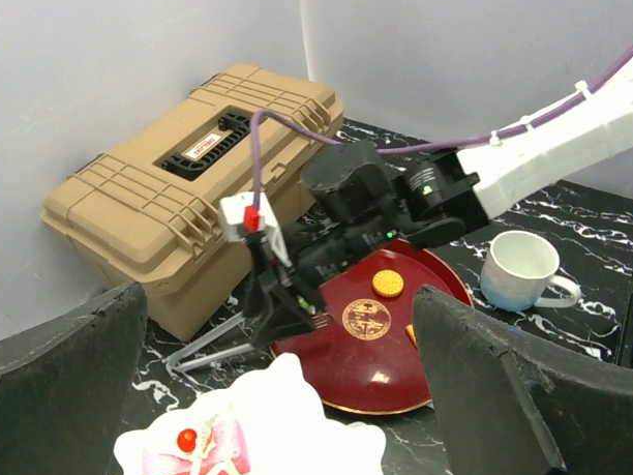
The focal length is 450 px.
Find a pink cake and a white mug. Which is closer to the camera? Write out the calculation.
Pink cake: at (220, 448), depth: about 28.4 cm
White mug: at (522, 263), depth: about 62.2 cm
Comparison: 28.4 < 62.2
Closer: pink cake
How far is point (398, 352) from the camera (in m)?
0.62
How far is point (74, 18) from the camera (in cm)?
59.4
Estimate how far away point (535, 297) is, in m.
0.62
